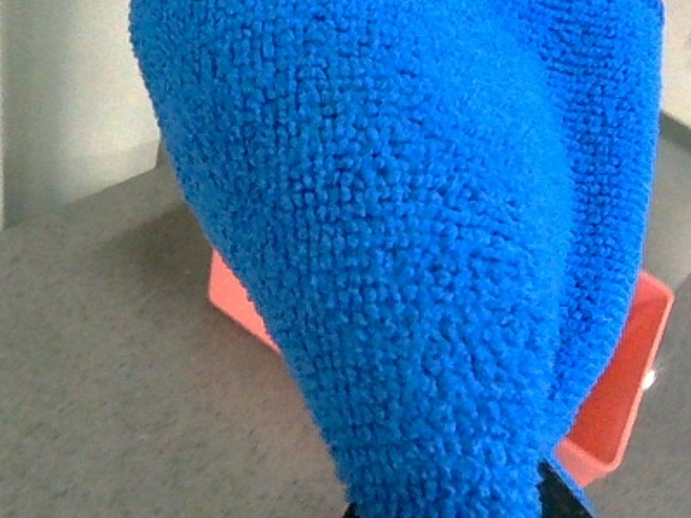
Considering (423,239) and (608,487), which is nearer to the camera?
(423,239)

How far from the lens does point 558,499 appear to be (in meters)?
0.075

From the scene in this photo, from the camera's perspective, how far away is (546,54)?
0.131 meters

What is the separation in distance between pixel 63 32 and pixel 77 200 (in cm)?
15.3

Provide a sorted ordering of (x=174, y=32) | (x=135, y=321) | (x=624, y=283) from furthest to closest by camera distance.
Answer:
(x=135, y=321), (x=624, y=283), (x=174, y=32)

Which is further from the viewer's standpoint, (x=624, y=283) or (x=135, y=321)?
(x=135, y=321)

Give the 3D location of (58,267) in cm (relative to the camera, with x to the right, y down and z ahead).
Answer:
(-22.7, 0.7, 55.7)

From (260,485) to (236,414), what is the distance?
60 millimetres

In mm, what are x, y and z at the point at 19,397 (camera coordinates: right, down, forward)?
(-213, 91, 458)

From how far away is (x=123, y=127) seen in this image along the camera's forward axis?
0.639m

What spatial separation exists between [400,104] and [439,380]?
36 millimetres

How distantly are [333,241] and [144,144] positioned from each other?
63.3cm

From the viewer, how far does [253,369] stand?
0.535 m

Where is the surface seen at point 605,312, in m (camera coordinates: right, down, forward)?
(0.045, 0.009, 0.117)

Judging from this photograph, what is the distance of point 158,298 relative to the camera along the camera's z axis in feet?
1.851

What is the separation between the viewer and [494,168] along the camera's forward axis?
0.089 meters

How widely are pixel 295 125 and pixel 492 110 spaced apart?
3.0 centimetres

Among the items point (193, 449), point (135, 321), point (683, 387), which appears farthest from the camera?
point (683, 387)

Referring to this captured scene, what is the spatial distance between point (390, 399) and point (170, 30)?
0.198 feet

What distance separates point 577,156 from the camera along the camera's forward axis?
5.01 inches

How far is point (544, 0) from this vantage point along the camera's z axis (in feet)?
0.434

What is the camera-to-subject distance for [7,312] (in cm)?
50.8

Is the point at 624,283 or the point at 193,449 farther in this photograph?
the point at 193,449
